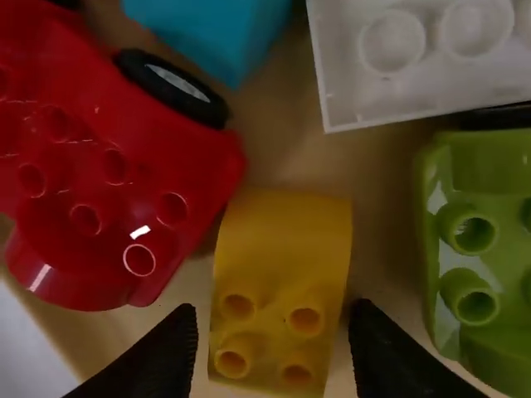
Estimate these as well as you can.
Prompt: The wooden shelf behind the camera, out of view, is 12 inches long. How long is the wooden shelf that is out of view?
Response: 12 inches

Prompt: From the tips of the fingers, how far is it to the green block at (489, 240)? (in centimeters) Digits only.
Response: 5.9

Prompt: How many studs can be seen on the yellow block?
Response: There are four studs on the yellow block.

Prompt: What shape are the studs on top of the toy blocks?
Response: Round, like short cylinders

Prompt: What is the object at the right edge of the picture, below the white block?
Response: It is a green toy building block with round studs.

